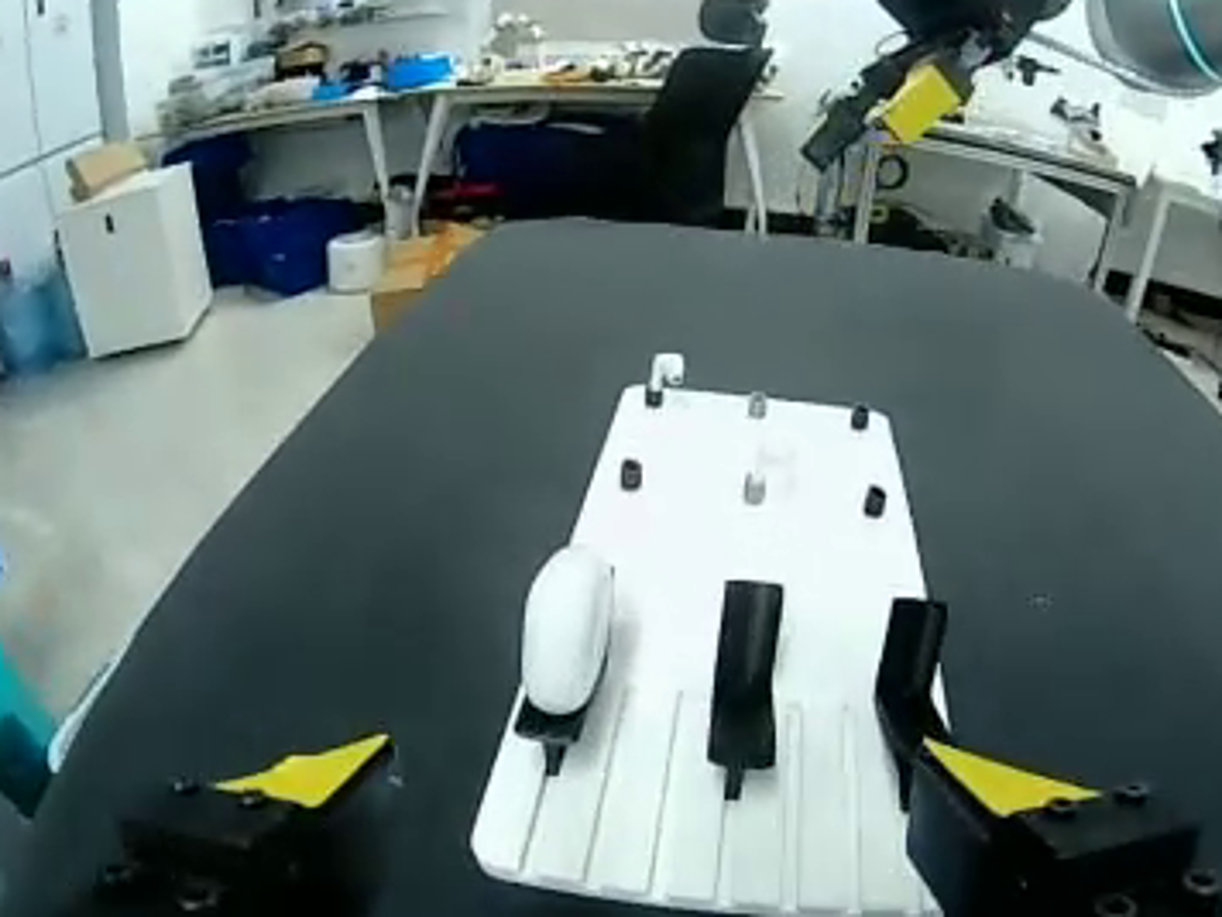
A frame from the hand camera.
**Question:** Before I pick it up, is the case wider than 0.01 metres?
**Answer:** yes

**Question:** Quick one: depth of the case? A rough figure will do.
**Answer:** 0.22 metres

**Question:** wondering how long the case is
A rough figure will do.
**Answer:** 0.05 metres

